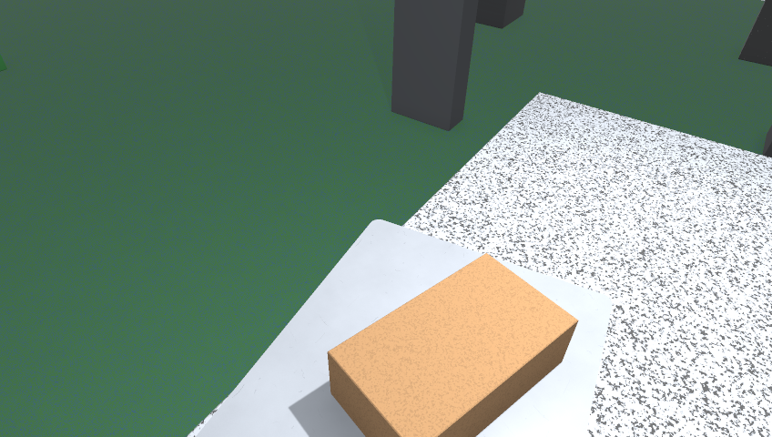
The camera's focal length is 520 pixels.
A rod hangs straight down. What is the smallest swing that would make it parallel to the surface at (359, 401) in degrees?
0

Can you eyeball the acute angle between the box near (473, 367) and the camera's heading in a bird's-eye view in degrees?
50

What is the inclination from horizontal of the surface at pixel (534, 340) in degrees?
0

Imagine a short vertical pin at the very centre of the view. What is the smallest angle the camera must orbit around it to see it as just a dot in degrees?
50

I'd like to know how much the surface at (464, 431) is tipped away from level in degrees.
90

